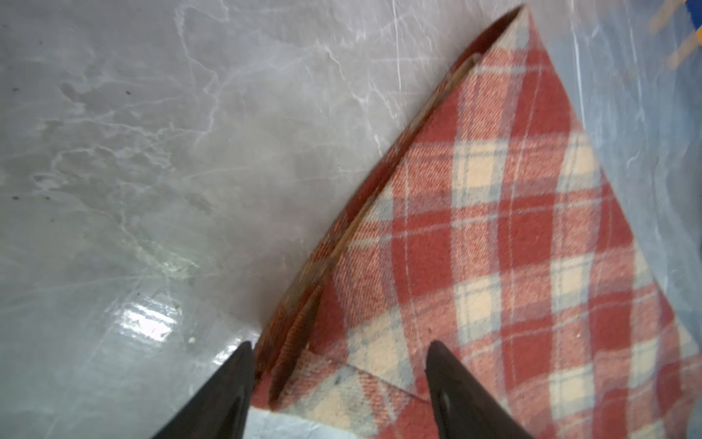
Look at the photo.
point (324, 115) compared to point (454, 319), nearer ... Point (324, 115).
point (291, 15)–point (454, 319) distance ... 20.4 centimetres.
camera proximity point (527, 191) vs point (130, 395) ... Point (130, 395).
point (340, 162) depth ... 15.1 centimetres.
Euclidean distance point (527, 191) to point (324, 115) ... 15.0 centimetres.
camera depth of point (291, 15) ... 13.9 centimetres.
